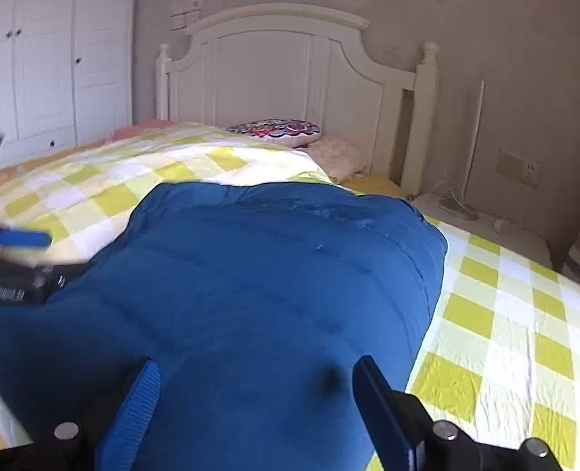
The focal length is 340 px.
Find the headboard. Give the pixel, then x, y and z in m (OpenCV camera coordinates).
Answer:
(291, 62), at (0.022, -0.735, 1.332)

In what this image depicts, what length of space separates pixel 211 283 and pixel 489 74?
1215mm

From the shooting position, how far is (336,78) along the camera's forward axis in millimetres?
1246

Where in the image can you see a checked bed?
[563, 356]

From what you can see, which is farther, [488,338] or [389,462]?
[488,338]

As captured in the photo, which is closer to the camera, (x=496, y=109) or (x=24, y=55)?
(x=496, y=109)

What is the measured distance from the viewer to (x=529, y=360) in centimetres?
26.1

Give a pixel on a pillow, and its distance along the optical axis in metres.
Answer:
(275, 130), 1.116 metres

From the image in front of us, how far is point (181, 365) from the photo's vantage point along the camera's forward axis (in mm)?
123

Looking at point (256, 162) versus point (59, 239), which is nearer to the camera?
point (59, 239)

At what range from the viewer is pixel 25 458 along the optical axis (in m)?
0.052

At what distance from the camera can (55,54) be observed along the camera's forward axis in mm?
1589

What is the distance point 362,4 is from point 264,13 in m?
0.439

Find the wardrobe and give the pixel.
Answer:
(8, 45)

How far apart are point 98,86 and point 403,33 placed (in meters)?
1.905

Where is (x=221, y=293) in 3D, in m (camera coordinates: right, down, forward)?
(-0.032, 0.027, 0.157)

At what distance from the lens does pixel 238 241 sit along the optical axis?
7.61 inches

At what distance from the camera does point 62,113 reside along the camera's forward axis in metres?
1.784

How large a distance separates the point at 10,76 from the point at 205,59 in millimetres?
1231

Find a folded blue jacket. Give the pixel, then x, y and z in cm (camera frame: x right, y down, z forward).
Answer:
(258, 328), at (-1.3, 3.9, 14.1)

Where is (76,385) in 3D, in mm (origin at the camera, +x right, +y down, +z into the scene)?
(-85, 58, 109)

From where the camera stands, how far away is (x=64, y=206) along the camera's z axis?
1.321 feet
